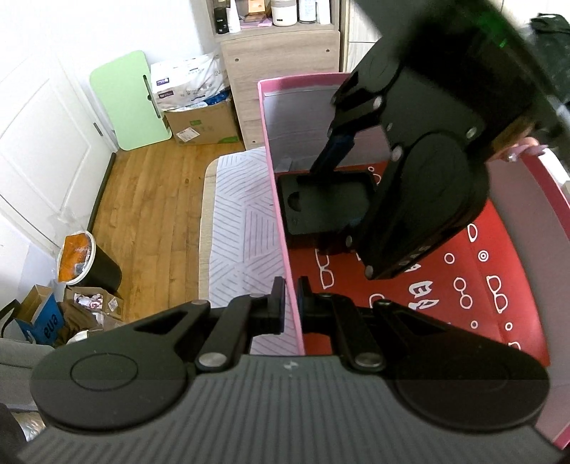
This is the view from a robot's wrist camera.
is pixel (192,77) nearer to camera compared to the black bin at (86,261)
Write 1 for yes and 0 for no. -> 0
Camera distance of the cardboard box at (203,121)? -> Roughly 118.2 cm.
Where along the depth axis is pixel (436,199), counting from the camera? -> Roughly 10.4 cm.
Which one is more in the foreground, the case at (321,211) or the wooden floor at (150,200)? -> The case.
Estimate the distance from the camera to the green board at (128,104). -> Roughly 113.1 cm.
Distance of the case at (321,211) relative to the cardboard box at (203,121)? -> Roughly 116.7 cm.
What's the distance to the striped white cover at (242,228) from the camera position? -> Roughly 23.2 cm.
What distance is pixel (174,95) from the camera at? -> Roughly 100.9 cm.
